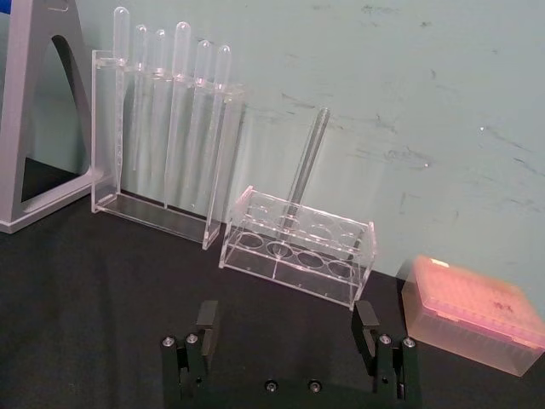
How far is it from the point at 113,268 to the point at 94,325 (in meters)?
0.071

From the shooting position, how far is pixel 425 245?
0.411 metres

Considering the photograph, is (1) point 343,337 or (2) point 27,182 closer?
(1) point 343,337

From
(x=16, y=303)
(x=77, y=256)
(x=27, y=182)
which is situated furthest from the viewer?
(x=27, y=182)

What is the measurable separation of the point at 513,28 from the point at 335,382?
0.357m

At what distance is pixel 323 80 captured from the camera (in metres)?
0.363

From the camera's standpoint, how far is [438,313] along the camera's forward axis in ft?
1.061

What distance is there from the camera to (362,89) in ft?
1.173

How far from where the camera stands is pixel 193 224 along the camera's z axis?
17.10 inches

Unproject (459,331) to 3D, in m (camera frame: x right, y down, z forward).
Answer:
(0.186, 0.125, 0.326)

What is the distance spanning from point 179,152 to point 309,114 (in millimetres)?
175

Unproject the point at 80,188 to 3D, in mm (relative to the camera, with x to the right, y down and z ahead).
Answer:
(-244, -21, 429)

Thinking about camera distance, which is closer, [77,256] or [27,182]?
[77,256]

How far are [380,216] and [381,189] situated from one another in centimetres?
3.5

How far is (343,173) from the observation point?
399 mm

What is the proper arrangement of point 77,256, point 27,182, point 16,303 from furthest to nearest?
point 27,182 → point 77,256 → point 16,303

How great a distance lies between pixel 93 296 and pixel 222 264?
0.427 ft

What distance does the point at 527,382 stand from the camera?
33.1cm

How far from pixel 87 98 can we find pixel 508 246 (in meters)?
0.527

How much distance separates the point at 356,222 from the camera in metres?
0.412

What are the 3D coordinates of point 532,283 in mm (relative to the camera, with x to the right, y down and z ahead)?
(315, 94, 399)

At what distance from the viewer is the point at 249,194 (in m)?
0.406

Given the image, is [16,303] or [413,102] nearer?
[16,303]
